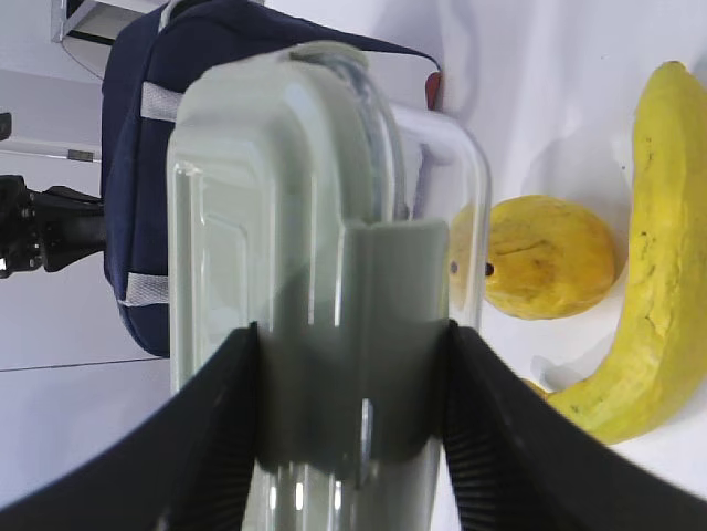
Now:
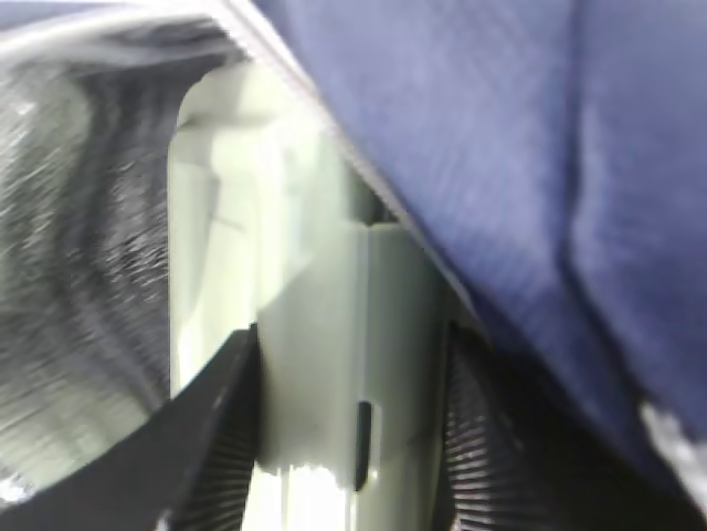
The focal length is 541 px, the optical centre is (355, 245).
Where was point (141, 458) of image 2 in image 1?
on the gripper
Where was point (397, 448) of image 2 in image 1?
moved
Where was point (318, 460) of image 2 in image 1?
moved
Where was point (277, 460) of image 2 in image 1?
moved
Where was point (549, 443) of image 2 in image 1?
on the gripper
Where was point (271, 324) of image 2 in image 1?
moved
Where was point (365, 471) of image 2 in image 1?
moved
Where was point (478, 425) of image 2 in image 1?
on the gripper
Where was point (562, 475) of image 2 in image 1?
on the gripper
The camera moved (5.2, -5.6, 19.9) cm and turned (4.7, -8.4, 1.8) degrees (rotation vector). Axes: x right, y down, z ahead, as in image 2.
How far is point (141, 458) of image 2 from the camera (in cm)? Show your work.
Same point in image 1: it moves with the camera, so can't triangulate
Depth ≈ 7.1 cm
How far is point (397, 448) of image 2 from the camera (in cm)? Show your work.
Same point in image 1: it moved, so can't triangulate
Depth ≈ 9.8 cm
